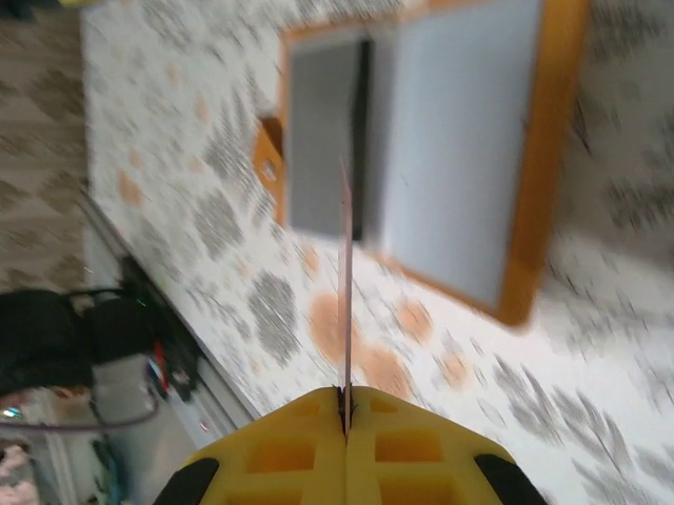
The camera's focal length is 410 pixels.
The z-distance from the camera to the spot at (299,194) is 210 mm.
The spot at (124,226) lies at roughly 487 mm from the camera.
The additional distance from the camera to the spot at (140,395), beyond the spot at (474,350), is 379 mm.
